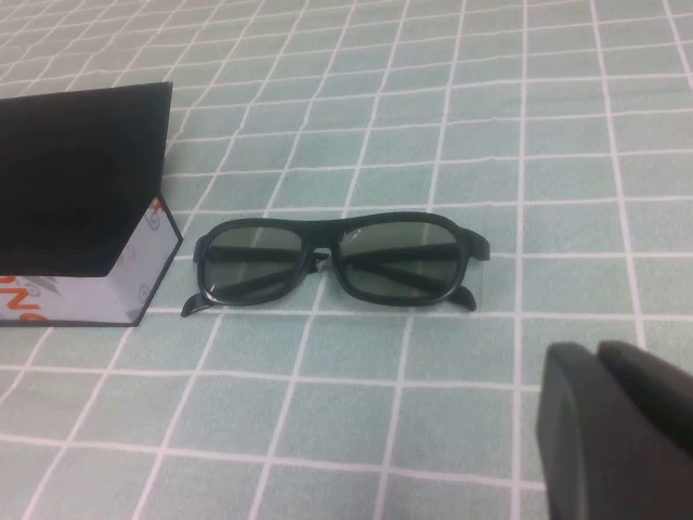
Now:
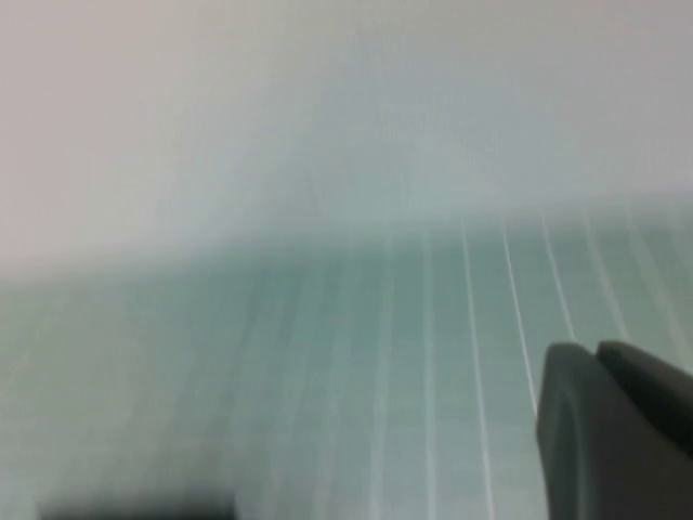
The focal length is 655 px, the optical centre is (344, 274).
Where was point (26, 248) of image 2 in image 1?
out of view
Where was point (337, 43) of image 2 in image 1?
out of view
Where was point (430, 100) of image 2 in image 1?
out of view
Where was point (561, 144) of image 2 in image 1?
out of view
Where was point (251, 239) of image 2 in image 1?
out of view
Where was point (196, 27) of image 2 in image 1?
out of view
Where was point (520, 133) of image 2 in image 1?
out of view
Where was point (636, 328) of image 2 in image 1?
out of view
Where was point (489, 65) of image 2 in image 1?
out of view
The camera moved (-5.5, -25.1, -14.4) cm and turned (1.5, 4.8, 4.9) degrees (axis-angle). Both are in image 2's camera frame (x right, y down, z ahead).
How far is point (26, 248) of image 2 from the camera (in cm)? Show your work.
Same point in image 1: out of view, so can't triangulate
Estimated depth ≈ 78.3 cm
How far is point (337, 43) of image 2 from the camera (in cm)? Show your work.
Same point in image 1: out of view, so can't triangulate
Estimated depth ≈ 58.7 cm
